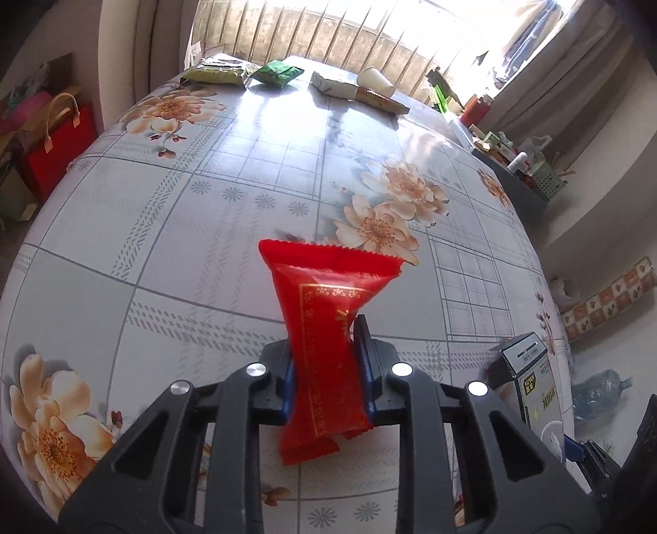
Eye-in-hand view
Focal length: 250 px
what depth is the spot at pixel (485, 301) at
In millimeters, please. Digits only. 192
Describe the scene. A gripper holds a shiny packet over a table with a floral, checked covering. More packets and small items sit at the table's far end, near a bright window with bars. Other household things are around the sides of the room.
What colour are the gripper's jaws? The gripper's jaws are black.
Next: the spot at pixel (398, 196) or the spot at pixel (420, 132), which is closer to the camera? spot at pixel (398, 196)
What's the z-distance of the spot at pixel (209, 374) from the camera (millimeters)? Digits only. 101
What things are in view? There is a gripper, a held packet, a floral-covered table, a small box, a plastic bottle, some other packets, a curtain and a barred window.
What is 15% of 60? It's 9.
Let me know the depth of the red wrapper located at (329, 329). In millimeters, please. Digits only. 90
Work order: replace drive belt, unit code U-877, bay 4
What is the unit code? The unit code is U-877.
